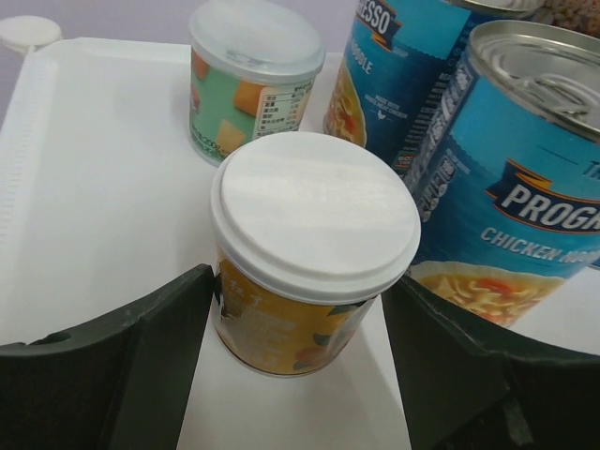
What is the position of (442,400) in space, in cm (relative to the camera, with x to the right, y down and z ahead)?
(3.3, 4.0, 8.5)

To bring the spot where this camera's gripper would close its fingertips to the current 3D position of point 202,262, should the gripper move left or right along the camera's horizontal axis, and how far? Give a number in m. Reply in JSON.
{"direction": "left", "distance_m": 0.042}

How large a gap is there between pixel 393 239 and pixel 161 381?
76 mm

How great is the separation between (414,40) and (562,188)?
4.00 inches

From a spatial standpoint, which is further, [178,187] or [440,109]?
[178,187]

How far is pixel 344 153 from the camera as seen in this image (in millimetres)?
122

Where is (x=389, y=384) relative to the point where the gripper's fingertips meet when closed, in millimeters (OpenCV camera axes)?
(40, 46, 3)

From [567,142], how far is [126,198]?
0.181 metres

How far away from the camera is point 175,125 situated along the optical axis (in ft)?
0.732

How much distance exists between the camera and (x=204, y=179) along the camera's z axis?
0.665 ft

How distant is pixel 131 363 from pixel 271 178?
0.061 m

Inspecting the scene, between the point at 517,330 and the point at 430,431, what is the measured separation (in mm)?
115

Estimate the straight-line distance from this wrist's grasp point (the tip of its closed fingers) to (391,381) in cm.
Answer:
6.1

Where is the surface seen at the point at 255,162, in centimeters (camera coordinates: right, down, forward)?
(-1.4, -2.1, 11.2)

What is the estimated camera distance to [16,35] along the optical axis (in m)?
0.232

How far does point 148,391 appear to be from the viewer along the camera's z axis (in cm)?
9.2

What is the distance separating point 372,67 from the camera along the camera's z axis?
0.622 feet

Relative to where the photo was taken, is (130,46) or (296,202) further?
(130,46)

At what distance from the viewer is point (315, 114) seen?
0.261m

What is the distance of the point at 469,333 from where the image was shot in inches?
3.21

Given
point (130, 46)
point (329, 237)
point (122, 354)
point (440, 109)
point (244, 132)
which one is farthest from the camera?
point (130, 46)

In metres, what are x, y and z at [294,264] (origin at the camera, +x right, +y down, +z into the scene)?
(-0.002, 0.009, 0.093)

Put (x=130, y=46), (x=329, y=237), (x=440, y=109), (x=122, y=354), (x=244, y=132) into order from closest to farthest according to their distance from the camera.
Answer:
(x=122, y=354) < (x=329, y=237) < (x=440, y=109) < (x=244, y=132) < (x=130, y=46)

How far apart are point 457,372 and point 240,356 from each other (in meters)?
0.088

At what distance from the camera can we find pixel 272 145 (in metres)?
0.118

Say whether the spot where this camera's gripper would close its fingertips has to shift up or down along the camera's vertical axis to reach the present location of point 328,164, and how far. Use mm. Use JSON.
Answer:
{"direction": "up", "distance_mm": 40}

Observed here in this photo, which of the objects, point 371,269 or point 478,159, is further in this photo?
point 478,159
